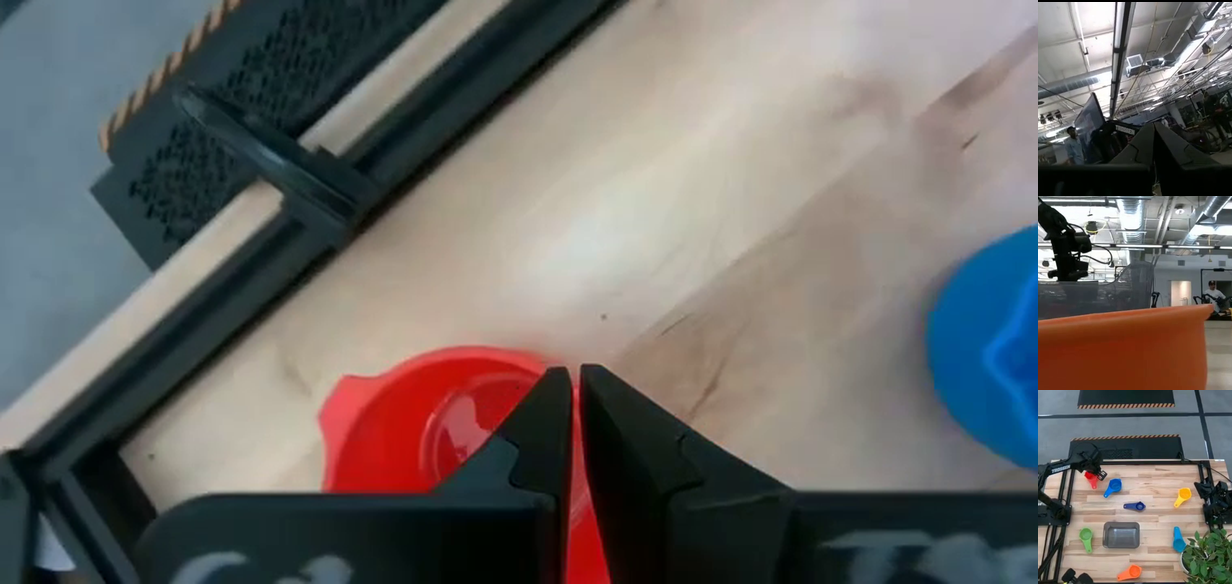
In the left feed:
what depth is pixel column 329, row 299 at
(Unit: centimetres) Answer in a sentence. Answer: From the viewpoint of this photo, pixel column 329, row 299 is 20.2 cm away.
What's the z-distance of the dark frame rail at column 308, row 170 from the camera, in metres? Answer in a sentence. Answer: From where the picture was taken, the dark frame rail at column 308, row 170 is about 0.170 m away.
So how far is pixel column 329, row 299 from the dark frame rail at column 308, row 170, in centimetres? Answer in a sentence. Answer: The segment joining pixel column 329, row 299 and the dark frame rail at column 308, row 170 has a length of 5.3 cm.
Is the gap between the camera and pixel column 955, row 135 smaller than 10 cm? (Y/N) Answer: N.
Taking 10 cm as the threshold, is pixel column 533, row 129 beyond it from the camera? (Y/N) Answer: Y.
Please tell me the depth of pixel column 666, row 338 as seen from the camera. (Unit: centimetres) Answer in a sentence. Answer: Looking through the camera, pixel column 666, row 338 is about 18.2 cm away.
